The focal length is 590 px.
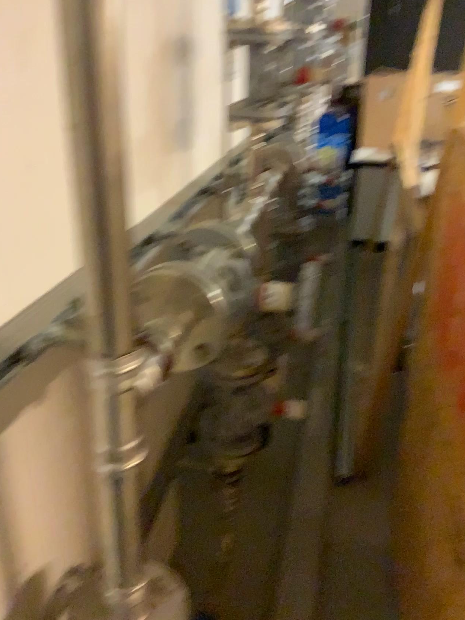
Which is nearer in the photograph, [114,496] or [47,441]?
[47,441]

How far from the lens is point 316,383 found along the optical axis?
2838mm

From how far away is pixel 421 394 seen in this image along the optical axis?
1395 mm

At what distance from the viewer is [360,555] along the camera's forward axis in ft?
6.82

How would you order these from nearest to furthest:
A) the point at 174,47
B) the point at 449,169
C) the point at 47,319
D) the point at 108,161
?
the point at 108,161, the point at 47,319, the point at 449,169, the point at 174,47

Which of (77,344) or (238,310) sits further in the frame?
(238,310)

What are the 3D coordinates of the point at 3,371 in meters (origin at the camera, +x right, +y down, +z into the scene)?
(-0.30, 0.08, 0.77)

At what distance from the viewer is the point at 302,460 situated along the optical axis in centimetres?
239

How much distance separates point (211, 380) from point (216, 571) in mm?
881

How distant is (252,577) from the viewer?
6.41ft

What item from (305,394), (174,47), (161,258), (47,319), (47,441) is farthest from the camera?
(305,394)

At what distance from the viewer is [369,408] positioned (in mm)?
2407

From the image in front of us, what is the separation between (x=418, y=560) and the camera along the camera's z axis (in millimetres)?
1319

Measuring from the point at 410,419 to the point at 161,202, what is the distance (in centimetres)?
82

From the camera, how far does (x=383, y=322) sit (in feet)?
6.98

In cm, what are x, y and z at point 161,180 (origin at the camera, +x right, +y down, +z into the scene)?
(-17, -31, 141)

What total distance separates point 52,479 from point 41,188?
0.48 m

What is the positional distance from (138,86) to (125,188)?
352 millimetres

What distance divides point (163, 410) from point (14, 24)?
94 cm

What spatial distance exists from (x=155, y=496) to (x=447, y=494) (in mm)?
749

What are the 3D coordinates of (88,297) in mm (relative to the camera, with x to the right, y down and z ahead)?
(-174, -16, 720)

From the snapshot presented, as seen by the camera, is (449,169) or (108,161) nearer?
(108,161)

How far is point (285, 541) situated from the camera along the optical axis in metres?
2.04
